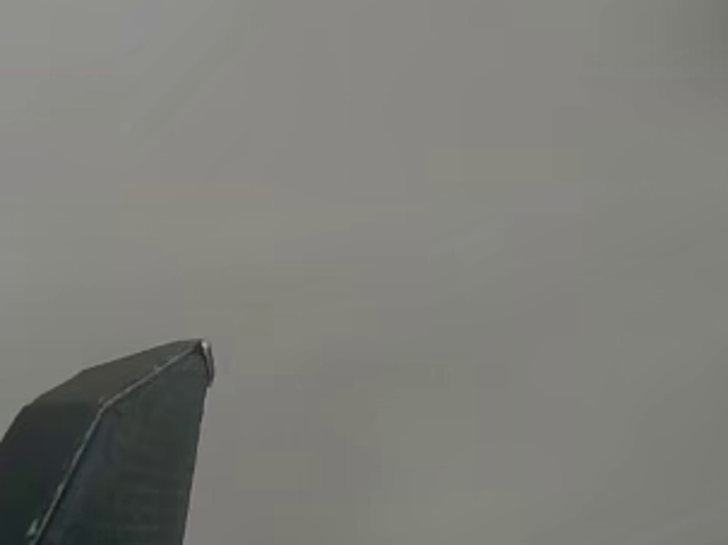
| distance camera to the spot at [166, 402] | 8.8 cm |
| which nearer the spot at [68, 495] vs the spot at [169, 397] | the spot at [68, 495] |
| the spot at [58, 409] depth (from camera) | 7.5 cm |
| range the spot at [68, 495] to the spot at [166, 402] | 2.2 cm |
